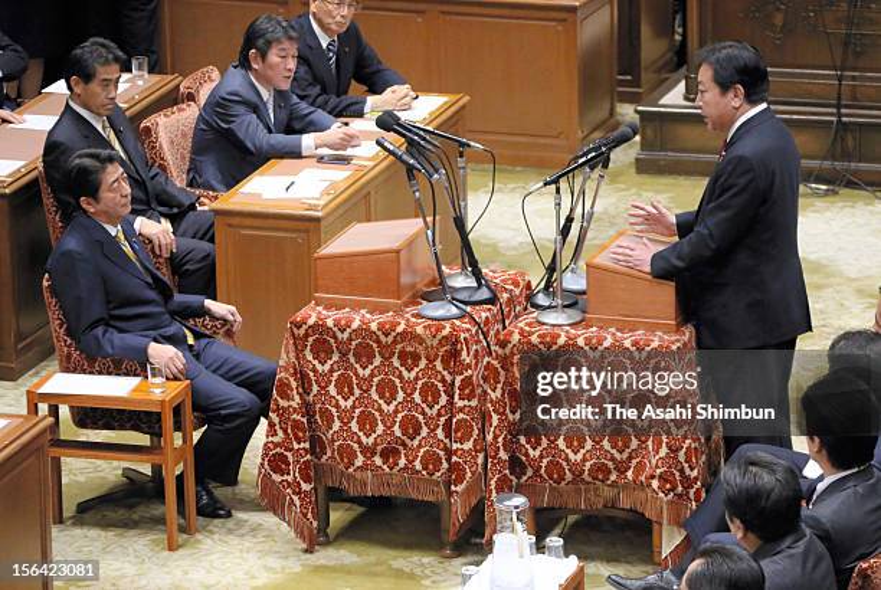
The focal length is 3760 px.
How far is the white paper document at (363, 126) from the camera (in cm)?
1606.2
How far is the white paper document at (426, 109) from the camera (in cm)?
1659.4
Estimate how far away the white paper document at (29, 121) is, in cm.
1631.2
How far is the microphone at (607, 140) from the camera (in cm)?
1141.4
